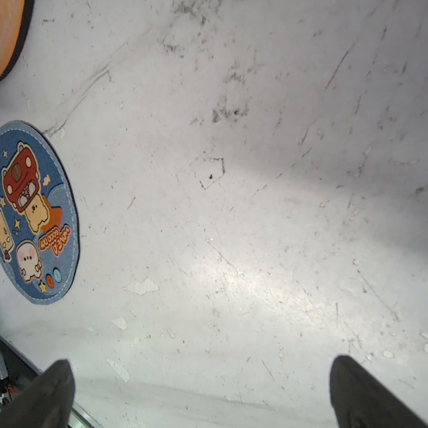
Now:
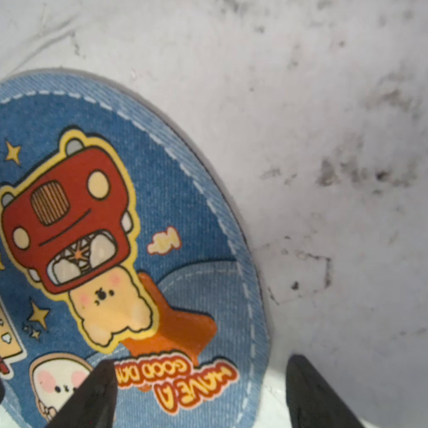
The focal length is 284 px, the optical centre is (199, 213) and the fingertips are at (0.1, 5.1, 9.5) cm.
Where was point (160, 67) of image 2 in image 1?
[145, 80]
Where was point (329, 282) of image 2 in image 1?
[224, 171]
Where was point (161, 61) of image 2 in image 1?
[145, 77]
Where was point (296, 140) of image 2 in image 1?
[201, 103]
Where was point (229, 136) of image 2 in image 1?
[175, 107]
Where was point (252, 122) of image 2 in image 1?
[183, 98]
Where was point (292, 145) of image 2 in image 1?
[200, 106]
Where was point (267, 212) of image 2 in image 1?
[194, 141]
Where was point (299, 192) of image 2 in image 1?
[206, 128]
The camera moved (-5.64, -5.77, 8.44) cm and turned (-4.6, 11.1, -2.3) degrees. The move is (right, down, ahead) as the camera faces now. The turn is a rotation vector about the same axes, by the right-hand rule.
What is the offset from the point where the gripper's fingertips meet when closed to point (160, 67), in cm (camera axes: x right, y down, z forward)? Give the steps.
Same point in image 1: (145, 80)
Lens distortion: small
Corrected for the turn = (145, 80) rotated by (4.6, -11.1, 2.3) degrees = (88, 39)
Disparity in x = 88 - 160 = -72 px
Pixels from centre = 88 - 199 = -111 px
Depth = (focal length · move right - pixels from centre · move ahead) / disparity = (284 · (-5.64) - (-111) · 8.44) / (-72) = (-1601.76 - (-936.84)) / (-72) = -664.92 / (-72) = 9.2 cm
Right of the camera ≈ -1.3 cm
Down from the camera ≈ -4.4 cm
Offset = (right, down, depth) - fingertips = (-1.3, -4.4, 9.2) - (0.1, 5.1, 9.5) = (-1.4, -9.5, -0.3) cm
Would closing now pinch that exact spot? no
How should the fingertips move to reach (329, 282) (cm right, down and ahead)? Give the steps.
Same point in image 1: (224, 171)
Lens distortion: small
Corrected for the turn = (224, 171) rotated by (4.6, -11.1, 2.3) degrees = (171, 147)
Disparity in x = 171 - 329 = -158 px
Pixels from centre = 171 - 199 = -28 px
Depth = (focal length · move right - pixels from centre · move ahead) / disparity = (284 · (-5.64) - (-28) · 8.44) / (-158) = (-1601.76 - (-236.32)) / (-158) = -1365.44 / (-158) = 8.6 cm
Right of the camera = (x - centre x) · depth / focal length = (329 - 199) · 8.6 / 284 = 3.9 cm
Down from the camera = (y - centre y) · depth / focal length = (282 - 213) · 8.6 / 284 = 2.1 cm
Offset = (right, down, depth) - fingertips = (3.9, 2.1, 8.6) - (0.1, 5.1, 9.5) = (3.8, -3.0, -0.9) cm
Would closing now pinch that exact spot? no
